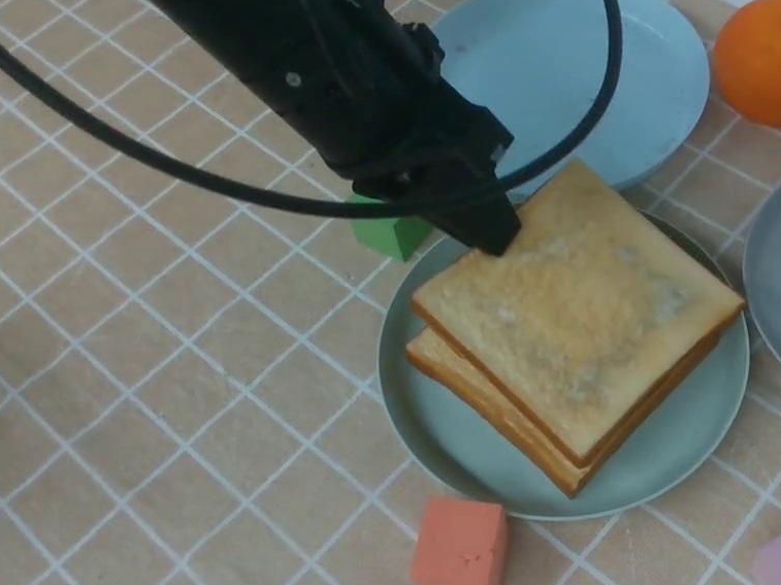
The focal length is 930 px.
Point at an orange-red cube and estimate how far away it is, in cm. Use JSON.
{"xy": [460, 549], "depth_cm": 40.9}
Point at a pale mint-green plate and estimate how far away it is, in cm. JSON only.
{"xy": [456, 446], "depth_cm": 47.2}
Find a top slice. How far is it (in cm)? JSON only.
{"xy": [575, 314], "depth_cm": 45.6}
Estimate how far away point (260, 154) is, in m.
0.603
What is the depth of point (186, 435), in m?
0.493
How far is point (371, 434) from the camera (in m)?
0.483
